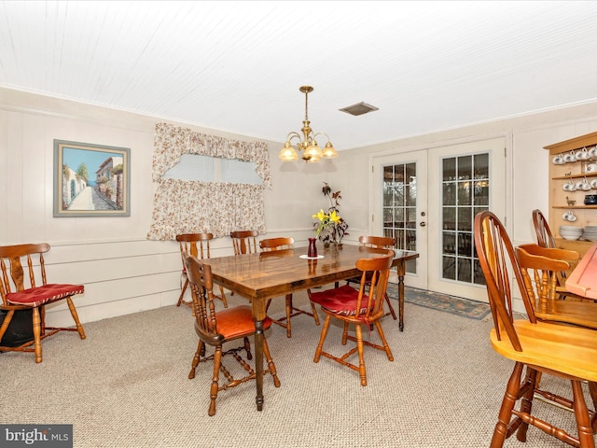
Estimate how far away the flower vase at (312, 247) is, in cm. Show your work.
Edges: (312, 237), (312, 258)
Actual size ≈ 19.1 cm
Size in the image = 258 - 237 = 21 px
Focal length ≈ 310 px
Depth = focal length × actual size / size in the image = 310 × 19.1 / 21 = 282.0 cm
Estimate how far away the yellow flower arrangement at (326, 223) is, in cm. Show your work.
Edges: (314, 233), (341, 218)
Actual size ≈ 29.5 cm
Size in the image = √((341 - 314)² + (233 - 218)²) = 31 px
Depth = focal length × actual size / size in the image = 310 × 29.5 / 31 = 295.0 cm
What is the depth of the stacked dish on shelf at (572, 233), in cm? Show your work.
Edges: (559, 231), (582, 233)
Actual size ≈ 24.0 cm
Size in the image = √((582 - 559)² + (233 - 231)²) = 23 px
Depth = focal length × actual size / size in the image = 310 × 24.0 / 23 = 323.5 cm
